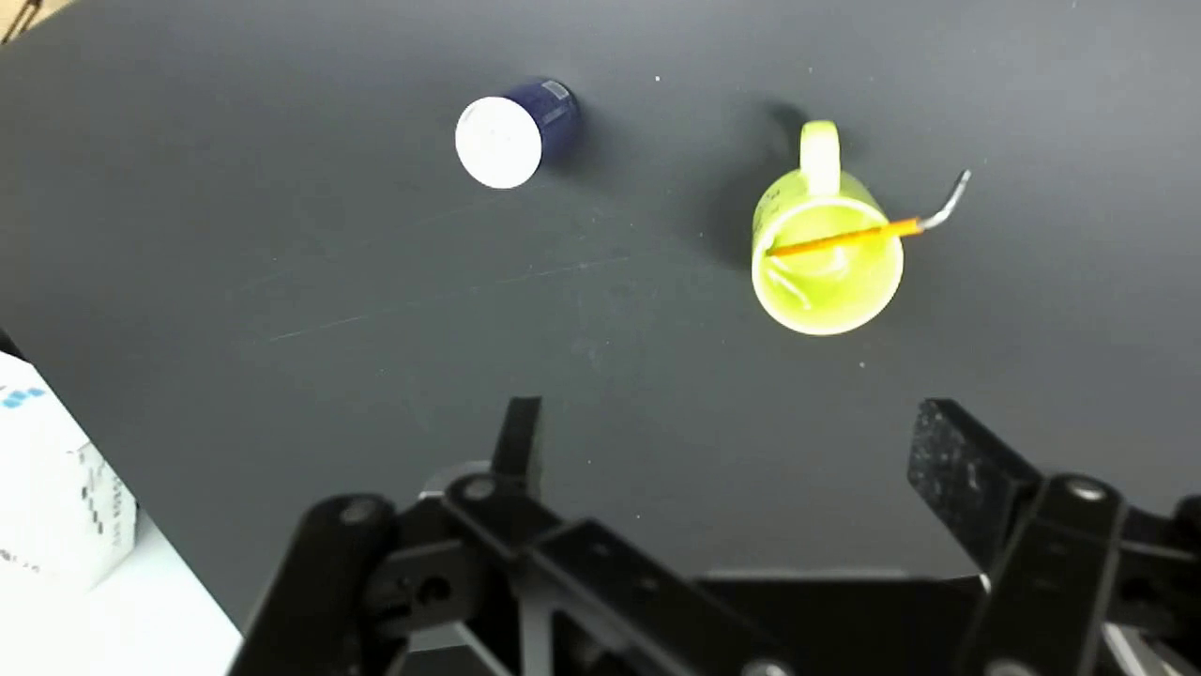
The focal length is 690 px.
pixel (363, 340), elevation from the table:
0 millimeters
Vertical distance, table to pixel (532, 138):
105 millimeters
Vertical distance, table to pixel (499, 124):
106 millimeters
